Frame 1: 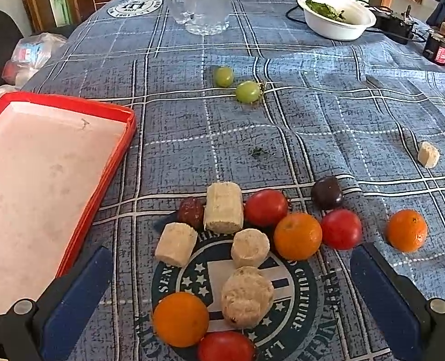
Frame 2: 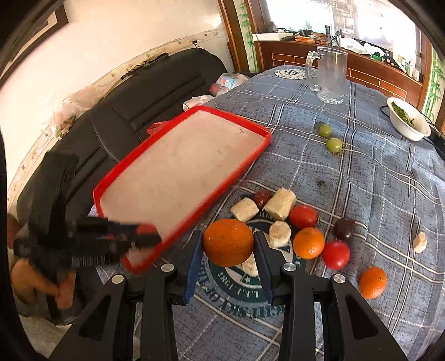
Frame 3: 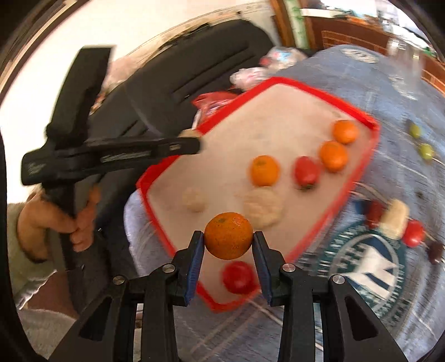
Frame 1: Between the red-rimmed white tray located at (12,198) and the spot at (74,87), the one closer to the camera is the red-rimmed white tray located at (12,198).
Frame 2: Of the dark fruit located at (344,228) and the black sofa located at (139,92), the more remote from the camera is the black sofa.
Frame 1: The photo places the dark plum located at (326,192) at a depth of 22 centimetres.
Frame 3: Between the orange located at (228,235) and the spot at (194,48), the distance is 103 centimetres.
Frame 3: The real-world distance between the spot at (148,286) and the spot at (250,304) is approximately 12 centimetres.
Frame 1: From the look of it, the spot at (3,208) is 22 centimetres from the camera.
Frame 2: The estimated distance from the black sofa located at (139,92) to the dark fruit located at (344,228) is 111 centimetres.
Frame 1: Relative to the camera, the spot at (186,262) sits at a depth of 19 centimetres.
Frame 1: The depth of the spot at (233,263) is 20 centimetres.
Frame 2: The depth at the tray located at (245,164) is 24 centimetres.
